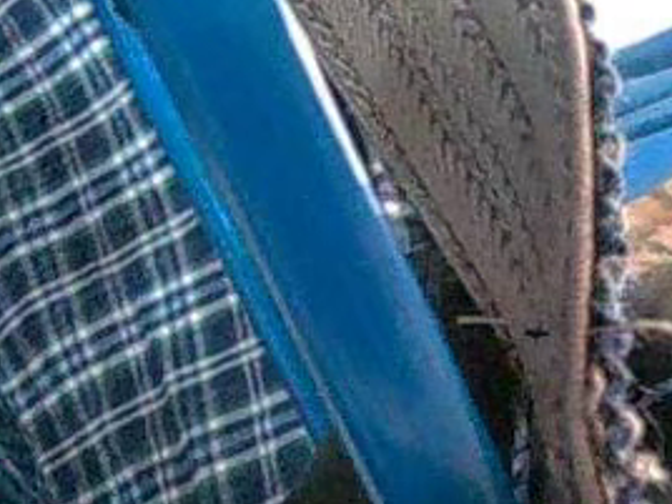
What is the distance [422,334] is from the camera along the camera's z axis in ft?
0.193

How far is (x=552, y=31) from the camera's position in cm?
6.8

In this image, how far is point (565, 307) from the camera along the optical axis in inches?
2.38

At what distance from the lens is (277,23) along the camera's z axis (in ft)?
0.204

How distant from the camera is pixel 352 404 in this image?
2.29 inches

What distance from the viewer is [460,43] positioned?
73 millimetres

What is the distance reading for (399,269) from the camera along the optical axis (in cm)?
6.0
